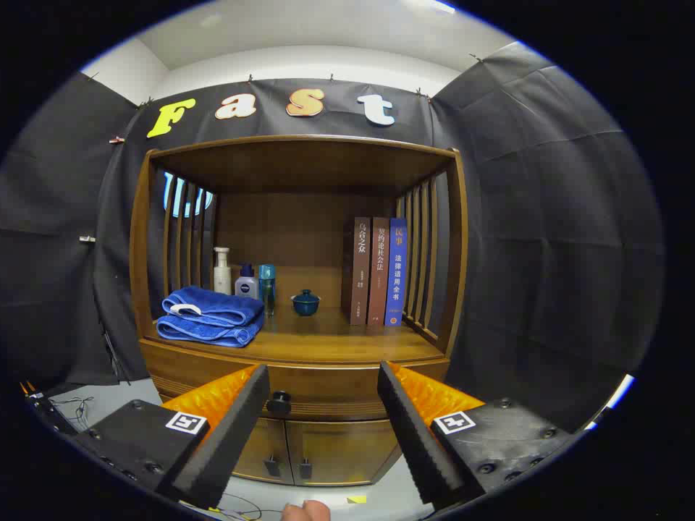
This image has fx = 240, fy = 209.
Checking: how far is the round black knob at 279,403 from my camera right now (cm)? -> 25.3 cm.
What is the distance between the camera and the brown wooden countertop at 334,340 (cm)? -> 40.5 cm.
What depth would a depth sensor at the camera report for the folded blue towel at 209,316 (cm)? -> 34.4 cm.
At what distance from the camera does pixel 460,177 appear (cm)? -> 33.2 cm.
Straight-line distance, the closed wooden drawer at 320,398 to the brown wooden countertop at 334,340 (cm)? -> 12.9 cm.
